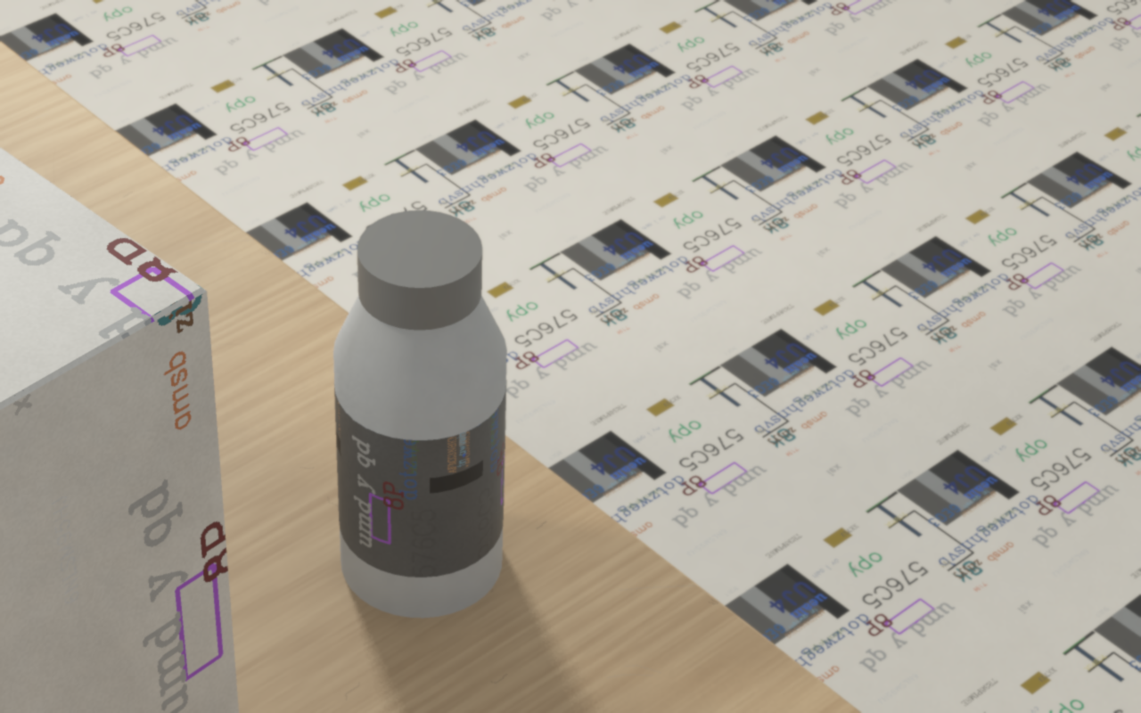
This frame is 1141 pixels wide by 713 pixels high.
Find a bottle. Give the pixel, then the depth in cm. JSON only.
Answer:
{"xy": [420, 420], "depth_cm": 62.1}

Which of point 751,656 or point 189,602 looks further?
point 751,656

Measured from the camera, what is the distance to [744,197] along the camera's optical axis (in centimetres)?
181.9

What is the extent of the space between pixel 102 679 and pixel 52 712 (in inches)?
0.47

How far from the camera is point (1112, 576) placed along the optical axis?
1545mm

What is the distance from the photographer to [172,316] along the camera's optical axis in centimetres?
45.9

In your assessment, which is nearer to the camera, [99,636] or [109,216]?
[99,636]

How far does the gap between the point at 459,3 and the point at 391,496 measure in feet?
4.57

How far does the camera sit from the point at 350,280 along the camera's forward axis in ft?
5.69

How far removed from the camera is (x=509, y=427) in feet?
5.34

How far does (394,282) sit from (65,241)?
14.1cm

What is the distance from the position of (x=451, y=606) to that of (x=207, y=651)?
0.15m

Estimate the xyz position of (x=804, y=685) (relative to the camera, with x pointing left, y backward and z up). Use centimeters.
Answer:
(-5.9, -65.2, -8.4)

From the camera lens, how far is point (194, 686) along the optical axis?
1.708 feet

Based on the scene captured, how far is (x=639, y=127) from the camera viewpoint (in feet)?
6.17

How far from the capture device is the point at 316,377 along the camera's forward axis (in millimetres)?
736

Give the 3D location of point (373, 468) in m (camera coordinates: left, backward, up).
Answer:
(0.049, -0.635, -0.028)
